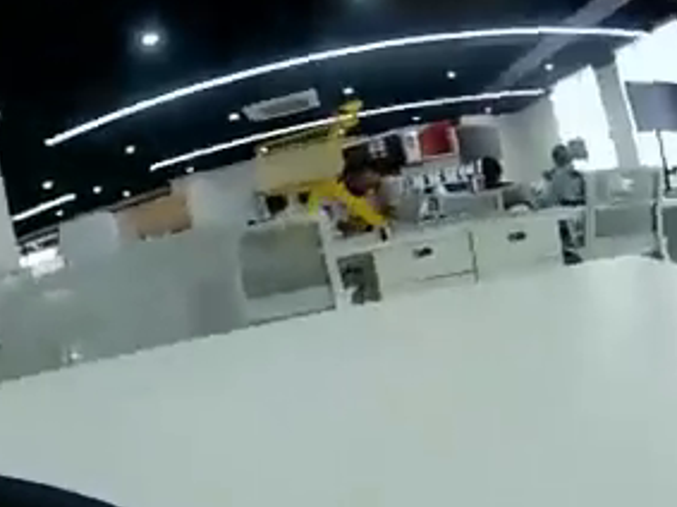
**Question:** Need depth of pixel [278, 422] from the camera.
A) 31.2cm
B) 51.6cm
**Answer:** A)

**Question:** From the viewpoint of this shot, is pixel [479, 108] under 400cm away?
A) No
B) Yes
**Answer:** A)

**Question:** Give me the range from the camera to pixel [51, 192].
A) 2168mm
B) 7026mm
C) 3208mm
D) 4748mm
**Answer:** D)

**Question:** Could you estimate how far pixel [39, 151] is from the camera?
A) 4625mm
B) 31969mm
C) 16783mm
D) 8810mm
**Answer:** A)

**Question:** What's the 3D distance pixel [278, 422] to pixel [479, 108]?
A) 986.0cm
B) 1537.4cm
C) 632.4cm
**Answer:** C)

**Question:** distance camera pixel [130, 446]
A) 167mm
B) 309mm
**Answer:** B)

